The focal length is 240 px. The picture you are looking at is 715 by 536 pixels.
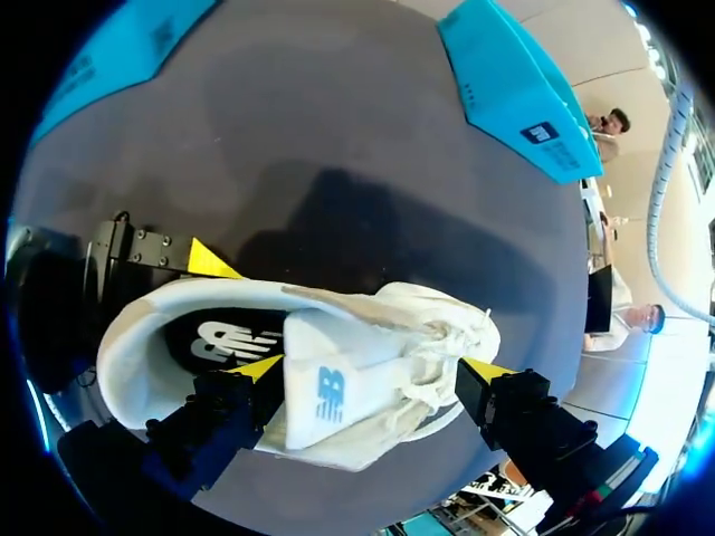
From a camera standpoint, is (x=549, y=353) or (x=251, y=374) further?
(x=549, y=353)

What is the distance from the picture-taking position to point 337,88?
184 mm

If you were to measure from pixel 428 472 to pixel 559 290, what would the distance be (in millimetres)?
443

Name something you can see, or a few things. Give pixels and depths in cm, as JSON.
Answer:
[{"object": "white tongue", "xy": [318, 391], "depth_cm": 7.9}, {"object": "dark insole", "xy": [225, 336], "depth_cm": 11.8}]

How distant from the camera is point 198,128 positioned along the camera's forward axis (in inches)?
5.14

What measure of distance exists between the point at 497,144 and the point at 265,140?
333 mm

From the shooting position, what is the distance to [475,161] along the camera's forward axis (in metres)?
0.267

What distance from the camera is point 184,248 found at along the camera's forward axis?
10.4cm

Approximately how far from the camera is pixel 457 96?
259mm

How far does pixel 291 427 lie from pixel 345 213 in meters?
0.164

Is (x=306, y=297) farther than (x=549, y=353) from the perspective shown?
No

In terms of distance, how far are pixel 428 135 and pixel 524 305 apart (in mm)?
290

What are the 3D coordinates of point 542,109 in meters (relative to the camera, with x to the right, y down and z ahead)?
(0.222, -0.217, 0.189)

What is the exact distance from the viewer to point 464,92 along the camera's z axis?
25.4 centimetres

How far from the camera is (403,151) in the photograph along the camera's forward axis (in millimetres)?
217

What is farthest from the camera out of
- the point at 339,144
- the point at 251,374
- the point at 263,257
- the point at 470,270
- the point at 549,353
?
the point at 549,353

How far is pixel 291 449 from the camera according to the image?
0.074 meters

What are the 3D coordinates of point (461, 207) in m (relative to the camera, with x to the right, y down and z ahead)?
(0.103, -0.079, 0.252)
